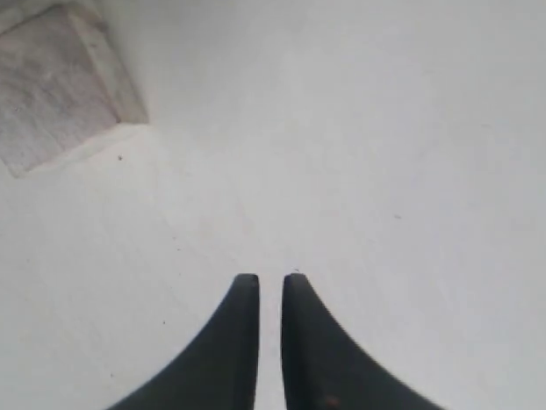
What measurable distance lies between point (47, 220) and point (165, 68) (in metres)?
0.080

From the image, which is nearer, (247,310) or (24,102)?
(247,310)

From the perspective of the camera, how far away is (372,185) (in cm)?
18.8

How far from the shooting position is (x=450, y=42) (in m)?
0.177

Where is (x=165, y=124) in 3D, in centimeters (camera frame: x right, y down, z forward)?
(-4.4, -3.3, 17.5)

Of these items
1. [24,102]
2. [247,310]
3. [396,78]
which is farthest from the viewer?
[396,78]

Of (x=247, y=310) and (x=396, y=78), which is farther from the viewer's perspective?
(x=396, y=78)

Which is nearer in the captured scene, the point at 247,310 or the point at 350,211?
the point at 247,310

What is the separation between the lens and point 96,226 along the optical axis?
0.183m

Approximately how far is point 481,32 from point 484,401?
0.170 metres

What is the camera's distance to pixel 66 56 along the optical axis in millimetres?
128

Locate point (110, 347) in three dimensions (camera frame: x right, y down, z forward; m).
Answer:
(-0.071, 0.062, 0.193)

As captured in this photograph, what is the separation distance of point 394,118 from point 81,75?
0.121 metres

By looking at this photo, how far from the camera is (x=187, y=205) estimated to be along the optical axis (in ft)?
0.602

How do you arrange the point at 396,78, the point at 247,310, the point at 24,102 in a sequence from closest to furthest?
the point at 247,310 < the point at 24,102 < the point at 396,78

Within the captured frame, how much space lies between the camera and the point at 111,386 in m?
0.197

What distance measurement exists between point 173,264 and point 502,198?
0.148 metres

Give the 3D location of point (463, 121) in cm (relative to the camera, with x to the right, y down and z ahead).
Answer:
(8.1, -3.6, 18.5)

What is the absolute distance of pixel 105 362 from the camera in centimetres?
19.5

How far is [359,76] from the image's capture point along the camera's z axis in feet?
0.579

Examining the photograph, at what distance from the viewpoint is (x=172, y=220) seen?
0.605ft

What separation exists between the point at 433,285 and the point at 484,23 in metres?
0.114

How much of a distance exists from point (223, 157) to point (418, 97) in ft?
0.281
